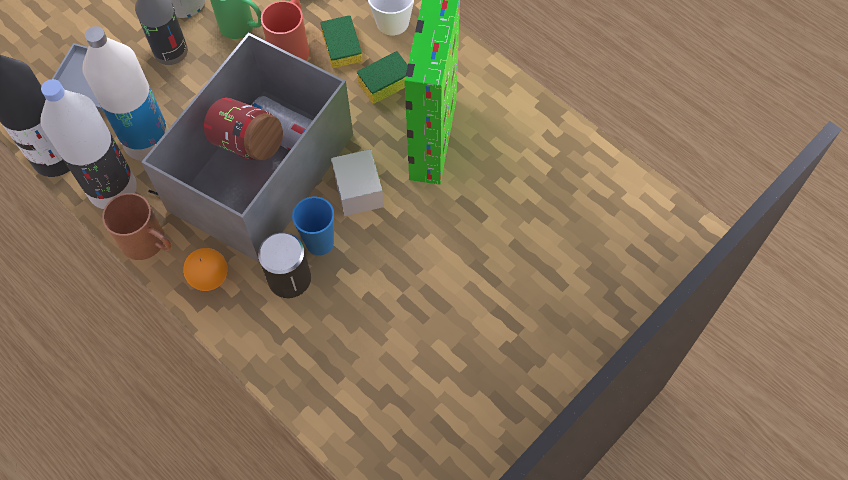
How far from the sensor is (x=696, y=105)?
280.7 centimetres

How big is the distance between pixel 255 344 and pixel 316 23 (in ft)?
2.18

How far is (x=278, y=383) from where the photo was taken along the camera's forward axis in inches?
62.93

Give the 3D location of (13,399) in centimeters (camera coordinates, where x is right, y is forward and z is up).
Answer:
(-102.0, 244.6, -39.7)

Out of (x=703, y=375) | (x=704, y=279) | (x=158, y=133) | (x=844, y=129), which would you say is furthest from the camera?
(x=844, y=129)

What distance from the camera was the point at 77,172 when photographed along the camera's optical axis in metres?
1.63

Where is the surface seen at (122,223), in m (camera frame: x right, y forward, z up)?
(-0.523, 1.706, 0.029)

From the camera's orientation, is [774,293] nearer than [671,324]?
No

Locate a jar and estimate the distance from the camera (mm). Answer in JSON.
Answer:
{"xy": [243, 129], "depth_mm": 1589}

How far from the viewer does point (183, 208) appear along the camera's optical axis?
5.486 feet

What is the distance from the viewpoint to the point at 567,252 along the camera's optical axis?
1.70m

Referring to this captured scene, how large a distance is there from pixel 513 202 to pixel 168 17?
2.312ft

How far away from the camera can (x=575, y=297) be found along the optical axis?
1.66 m

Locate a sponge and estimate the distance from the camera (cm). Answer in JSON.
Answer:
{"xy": [341, 41], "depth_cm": 186.1}

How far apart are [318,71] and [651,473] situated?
1303 mm

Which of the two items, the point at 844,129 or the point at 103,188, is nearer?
the point at 103,188

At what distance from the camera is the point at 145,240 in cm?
165.0

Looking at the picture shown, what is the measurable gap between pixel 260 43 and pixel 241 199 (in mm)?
275

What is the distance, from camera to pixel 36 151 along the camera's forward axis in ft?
5.56
